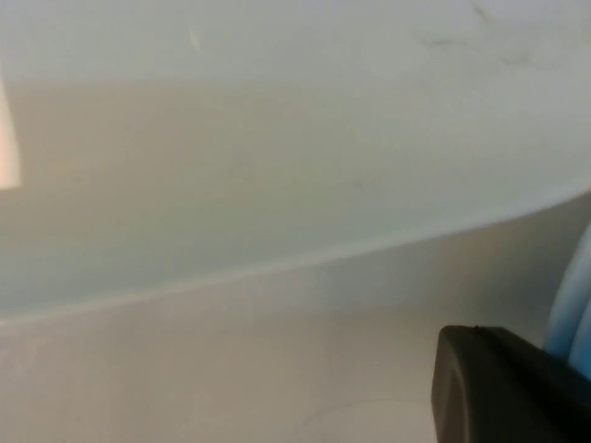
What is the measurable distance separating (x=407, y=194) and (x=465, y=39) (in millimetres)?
34

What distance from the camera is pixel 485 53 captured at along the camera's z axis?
11.6cm

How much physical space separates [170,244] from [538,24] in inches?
3.49

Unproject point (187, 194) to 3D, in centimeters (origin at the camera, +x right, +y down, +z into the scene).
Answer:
(-2.3, -0.6, 11.9)

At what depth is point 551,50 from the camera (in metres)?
0.117

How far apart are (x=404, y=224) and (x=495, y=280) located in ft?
0.090

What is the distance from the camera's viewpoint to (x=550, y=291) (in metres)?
0.136

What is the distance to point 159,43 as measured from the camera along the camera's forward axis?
0.356 ft

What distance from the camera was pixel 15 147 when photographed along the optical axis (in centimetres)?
11.2

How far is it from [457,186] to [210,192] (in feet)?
0.178

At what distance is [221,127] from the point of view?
11.5cm

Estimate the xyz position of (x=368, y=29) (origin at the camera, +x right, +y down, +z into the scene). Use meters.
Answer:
(0.014, -0.038, 0.111)

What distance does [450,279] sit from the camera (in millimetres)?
133

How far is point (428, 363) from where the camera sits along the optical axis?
141 millimetres

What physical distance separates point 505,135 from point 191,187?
0.224 ft

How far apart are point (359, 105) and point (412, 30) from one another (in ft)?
0.058

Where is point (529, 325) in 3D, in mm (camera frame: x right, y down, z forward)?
(57, 26, 139)

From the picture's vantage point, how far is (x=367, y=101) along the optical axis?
0.116 metres
